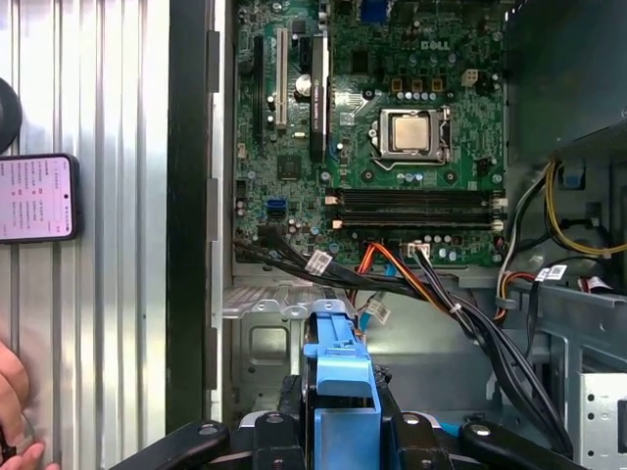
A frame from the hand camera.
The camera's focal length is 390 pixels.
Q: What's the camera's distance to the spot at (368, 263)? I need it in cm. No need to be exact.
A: 31cm.
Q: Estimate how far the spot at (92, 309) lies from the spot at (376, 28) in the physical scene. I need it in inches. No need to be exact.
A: 15in.
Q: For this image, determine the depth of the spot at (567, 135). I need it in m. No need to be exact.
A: 0.28m.
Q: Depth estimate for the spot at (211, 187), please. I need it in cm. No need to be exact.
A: 20cm.
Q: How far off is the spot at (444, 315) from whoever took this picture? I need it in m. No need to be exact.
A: 0.37m.
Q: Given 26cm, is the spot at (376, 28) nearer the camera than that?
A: Nope.
